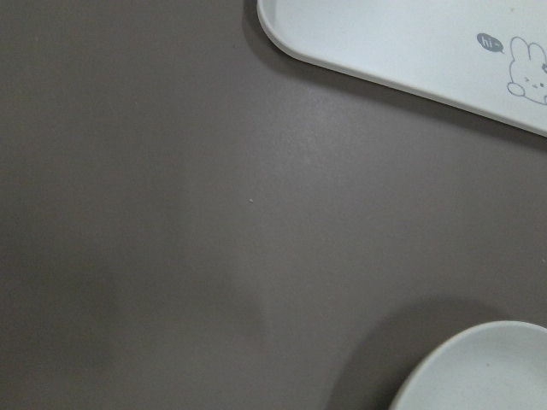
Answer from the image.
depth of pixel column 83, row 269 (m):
0.195
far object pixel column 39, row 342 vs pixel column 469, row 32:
pixel column 469, row 32
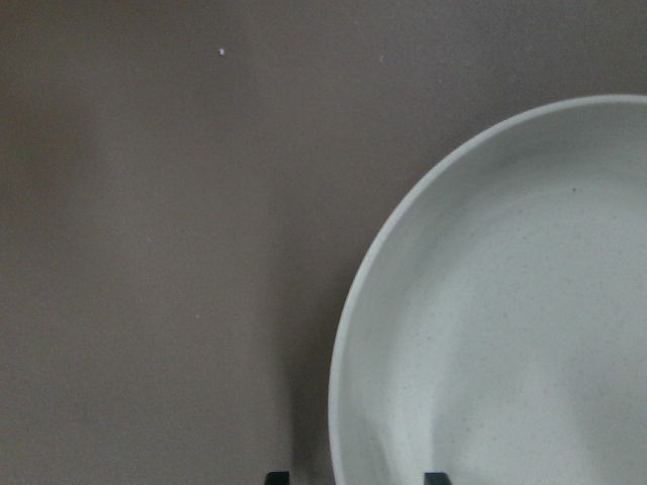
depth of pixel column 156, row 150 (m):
0.172
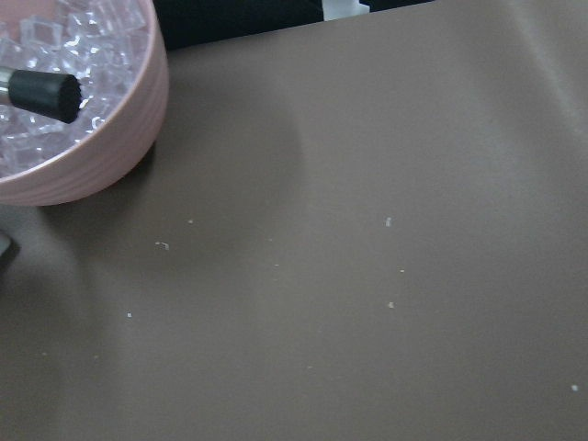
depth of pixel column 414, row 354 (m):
0.270
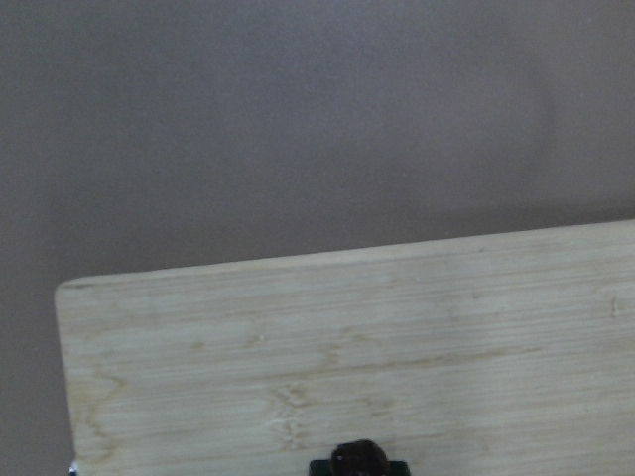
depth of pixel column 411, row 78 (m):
0.170
